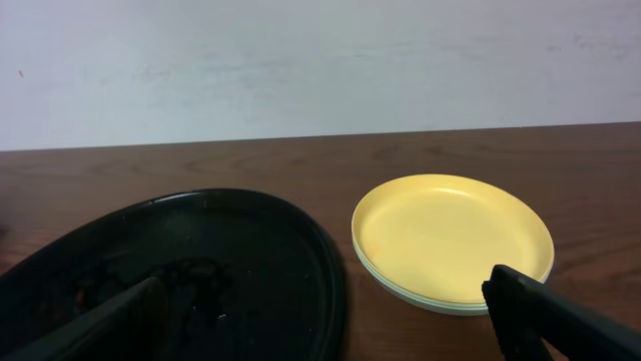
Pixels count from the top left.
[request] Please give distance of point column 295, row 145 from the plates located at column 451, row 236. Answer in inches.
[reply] 13.2 inches
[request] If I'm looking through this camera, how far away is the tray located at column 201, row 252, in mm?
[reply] 368 millimeters
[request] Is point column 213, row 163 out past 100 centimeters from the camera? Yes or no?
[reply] No
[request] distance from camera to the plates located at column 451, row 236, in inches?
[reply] 13.5 inches
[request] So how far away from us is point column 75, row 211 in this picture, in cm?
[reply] 48.0 centimeters
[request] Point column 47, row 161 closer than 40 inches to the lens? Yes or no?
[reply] Yes
